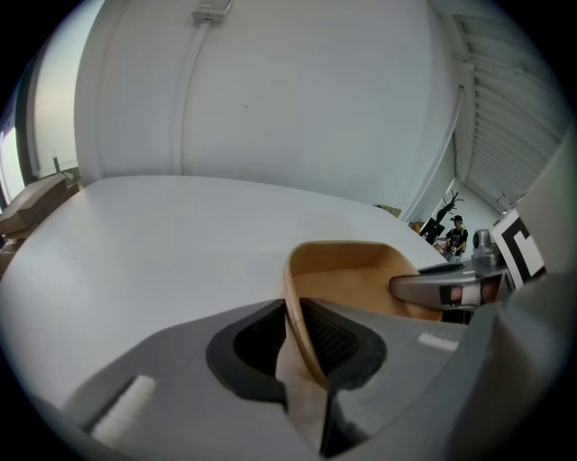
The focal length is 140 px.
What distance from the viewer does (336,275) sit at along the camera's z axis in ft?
0.508

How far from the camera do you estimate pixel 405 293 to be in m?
0.132

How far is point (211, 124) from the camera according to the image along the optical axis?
10.88 inches

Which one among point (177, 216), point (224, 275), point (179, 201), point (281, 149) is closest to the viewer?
point (224, 275)

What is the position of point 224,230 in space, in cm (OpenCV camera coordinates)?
(-9.7, -0.2, 19.1)

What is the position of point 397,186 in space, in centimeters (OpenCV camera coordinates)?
(79.2, -33.8, 82.8)

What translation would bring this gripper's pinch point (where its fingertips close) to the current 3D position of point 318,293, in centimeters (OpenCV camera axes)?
(2.3, 1.3, 2.9)

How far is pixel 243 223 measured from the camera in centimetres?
21.7

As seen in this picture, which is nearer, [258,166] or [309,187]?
[258,166]

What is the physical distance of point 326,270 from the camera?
0.505ft

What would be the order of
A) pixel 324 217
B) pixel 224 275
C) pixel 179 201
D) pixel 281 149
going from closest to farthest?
1. pixel 224 275
2. pixel 179 201
3. pixel 324 217
4. pixel 281 149

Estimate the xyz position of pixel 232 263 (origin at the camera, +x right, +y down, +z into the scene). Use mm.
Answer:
(-68, 37, 151)

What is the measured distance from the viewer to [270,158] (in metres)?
0.405

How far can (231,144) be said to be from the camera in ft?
1.093

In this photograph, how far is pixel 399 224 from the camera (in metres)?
0.494

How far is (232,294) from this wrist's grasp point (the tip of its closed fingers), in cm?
6.7

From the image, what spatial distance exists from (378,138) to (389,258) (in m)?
0.661

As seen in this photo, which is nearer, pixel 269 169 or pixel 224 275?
pixel 224 275

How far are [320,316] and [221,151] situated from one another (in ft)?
1.450

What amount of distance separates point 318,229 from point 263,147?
1.022ft

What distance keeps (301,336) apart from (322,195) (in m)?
0.430

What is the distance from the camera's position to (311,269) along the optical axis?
5.80 inches

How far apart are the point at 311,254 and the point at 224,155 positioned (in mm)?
388

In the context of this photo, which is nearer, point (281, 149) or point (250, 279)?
point (250, 279)

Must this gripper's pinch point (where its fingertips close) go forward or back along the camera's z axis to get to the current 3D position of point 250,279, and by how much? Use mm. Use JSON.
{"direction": "forward", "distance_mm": 32}

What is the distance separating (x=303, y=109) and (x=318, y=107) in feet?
0.189

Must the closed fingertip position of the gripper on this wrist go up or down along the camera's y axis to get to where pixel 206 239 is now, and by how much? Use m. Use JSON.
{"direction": "up", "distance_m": 0.044}
